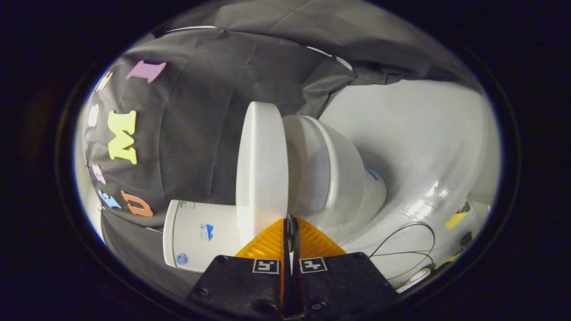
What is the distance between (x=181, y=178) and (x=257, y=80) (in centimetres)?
91.8

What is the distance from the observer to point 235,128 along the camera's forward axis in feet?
2.835

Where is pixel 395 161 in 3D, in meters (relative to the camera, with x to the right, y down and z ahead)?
(0.376, -0.005, 0.411)

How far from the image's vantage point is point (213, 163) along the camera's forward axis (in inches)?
35.78

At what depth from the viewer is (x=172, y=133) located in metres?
0.651

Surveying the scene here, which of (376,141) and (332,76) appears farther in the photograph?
(332,76)

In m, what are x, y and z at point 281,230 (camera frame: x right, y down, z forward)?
(-0.007, 0.068, 0.112)

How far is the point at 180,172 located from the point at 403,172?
1229 millimetres

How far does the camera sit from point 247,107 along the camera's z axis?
0.823m

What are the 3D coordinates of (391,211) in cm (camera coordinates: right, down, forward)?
(33.9, 18.5, 36.3)

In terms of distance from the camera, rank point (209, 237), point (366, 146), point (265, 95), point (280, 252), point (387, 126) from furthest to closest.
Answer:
point (265, 95), point (366, 146), point (387, 126), point (209, 237), point (280, 252)

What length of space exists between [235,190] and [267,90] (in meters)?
0.876

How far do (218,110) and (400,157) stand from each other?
96.3 cm

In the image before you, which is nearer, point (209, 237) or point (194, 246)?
point (194, 246)

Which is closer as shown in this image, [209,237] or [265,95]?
[209,237]

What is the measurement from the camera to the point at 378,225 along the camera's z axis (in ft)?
1.237

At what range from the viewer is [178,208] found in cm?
42.4

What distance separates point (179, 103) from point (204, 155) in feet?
1.447

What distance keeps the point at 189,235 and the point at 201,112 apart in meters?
0.753

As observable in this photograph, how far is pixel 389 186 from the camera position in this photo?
40.6cm

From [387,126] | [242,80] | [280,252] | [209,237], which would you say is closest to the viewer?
[280,252]

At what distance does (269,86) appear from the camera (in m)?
0.779

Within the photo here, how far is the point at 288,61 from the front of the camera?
665 millimetres
